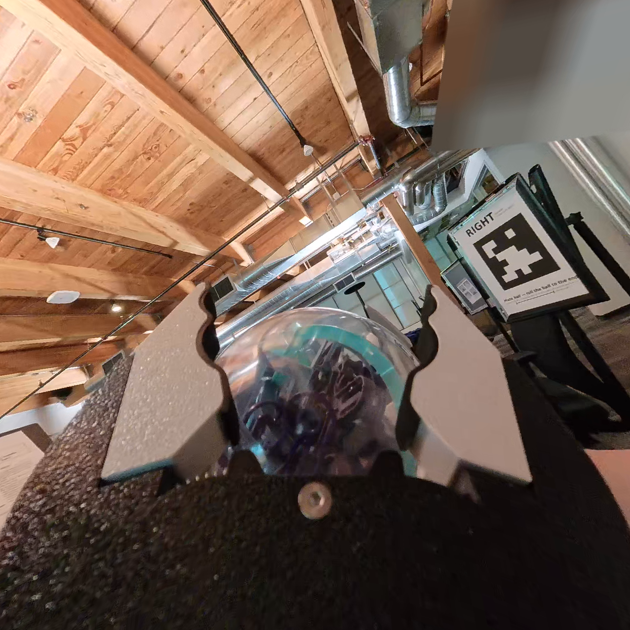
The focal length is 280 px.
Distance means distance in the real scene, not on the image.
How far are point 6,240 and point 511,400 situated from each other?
4.089m

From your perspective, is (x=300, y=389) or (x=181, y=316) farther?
(x=300, y=389)

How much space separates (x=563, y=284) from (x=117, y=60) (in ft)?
7.986

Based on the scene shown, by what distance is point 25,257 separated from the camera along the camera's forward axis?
2.999m

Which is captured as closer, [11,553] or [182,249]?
[11,553]

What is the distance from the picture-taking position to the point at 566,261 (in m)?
0.579

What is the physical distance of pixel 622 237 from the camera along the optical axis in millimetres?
2890

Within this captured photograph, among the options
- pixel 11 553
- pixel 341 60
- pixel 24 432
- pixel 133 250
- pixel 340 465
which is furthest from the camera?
pixel 133 250

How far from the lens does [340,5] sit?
6.924 feet

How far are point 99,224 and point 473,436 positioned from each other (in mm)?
3315

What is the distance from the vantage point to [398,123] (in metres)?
2.584

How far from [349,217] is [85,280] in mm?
3474

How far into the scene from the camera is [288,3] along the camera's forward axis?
78.74 inches

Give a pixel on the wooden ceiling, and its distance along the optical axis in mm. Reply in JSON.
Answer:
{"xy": [130, 122], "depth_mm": 2250}

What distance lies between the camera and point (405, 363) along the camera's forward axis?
0.148 m

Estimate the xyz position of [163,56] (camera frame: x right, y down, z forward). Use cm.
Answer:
(-107.7, -184.5, 195.7)

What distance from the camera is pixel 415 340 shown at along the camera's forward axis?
2.714 metres

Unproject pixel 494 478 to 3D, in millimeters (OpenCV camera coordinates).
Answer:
(37, 34, 57)

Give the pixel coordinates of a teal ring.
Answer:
(359, 343)
